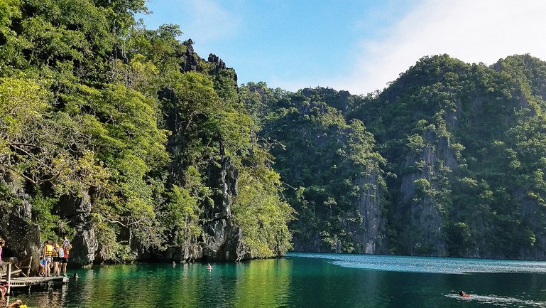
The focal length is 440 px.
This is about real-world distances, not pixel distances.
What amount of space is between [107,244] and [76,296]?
18914 millimetres

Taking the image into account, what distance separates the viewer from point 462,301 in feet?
68.4

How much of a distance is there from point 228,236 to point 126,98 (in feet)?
73.0

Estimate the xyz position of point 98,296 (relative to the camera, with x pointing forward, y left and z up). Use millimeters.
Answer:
(18917, 7342, -6039)

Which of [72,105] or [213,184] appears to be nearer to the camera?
[72,105]

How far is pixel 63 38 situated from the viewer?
32252 millimetres

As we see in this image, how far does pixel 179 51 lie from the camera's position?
202ft

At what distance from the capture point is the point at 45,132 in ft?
82.2

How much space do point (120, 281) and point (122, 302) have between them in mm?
8756

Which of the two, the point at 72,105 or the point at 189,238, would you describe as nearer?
the point at 72,105

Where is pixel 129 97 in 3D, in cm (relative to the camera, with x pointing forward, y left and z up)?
(3601, 1129, 440)

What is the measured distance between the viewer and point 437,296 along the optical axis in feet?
75.4

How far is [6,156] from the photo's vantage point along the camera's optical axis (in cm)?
2365

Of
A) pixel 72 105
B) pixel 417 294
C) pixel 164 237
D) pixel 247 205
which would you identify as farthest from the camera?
pixel 247 205

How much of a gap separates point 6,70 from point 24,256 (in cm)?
1098

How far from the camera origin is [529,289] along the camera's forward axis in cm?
2783

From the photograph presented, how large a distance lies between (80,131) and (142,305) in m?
17.2

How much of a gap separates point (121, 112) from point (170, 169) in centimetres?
1122

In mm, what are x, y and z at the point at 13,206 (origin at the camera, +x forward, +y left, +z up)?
(22391, 12665, -2600)

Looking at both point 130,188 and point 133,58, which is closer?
point 130,188

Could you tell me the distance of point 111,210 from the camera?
108 feet

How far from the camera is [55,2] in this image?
110ft

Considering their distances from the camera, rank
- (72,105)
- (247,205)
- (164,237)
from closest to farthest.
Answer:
(72,105)
(164,237)
(247,205)
